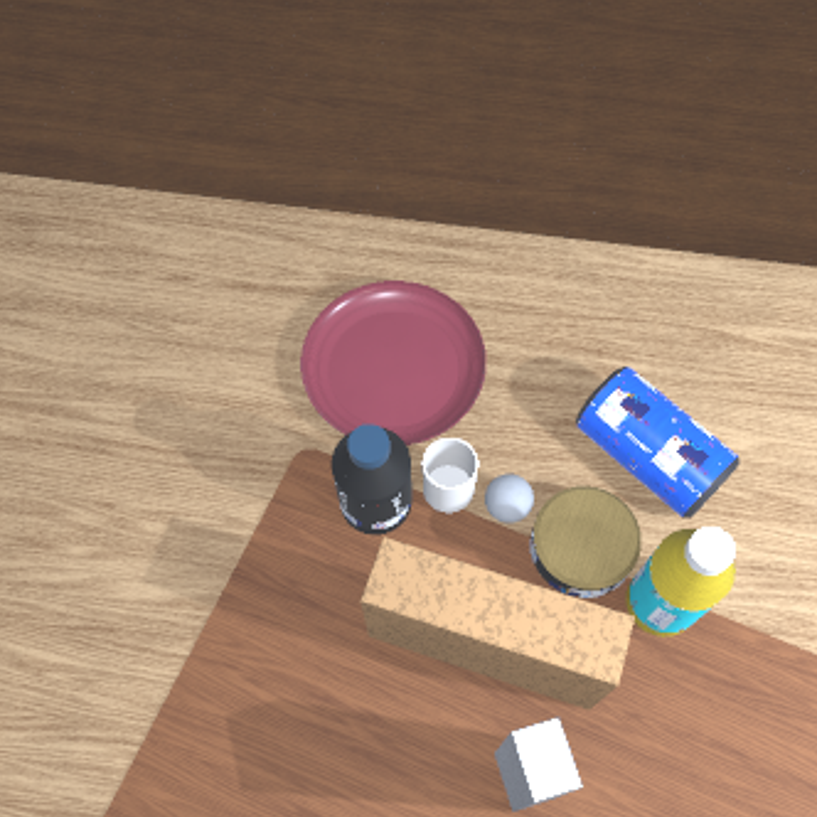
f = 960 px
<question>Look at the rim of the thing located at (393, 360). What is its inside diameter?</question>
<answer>16.0 centimetres</answer>
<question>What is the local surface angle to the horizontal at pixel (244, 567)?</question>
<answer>3°</answer>
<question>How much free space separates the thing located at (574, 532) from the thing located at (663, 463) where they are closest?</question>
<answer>2.6 centimetres</answer>
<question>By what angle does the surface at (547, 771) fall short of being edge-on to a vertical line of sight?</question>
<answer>90°</answer>
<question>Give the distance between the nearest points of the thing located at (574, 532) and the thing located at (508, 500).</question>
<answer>0.7 centimetres</answer>
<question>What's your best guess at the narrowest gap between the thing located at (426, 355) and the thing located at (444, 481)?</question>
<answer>2.0 centimetres</answer>
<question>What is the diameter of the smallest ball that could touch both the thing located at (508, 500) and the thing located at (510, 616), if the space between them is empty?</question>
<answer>7.1 centimetres</answer>
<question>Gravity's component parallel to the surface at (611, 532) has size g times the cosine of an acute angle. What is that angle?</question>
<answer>90°</answer>
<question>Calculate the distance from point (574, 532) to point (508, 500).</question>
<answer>5.8 centimetres</answer>
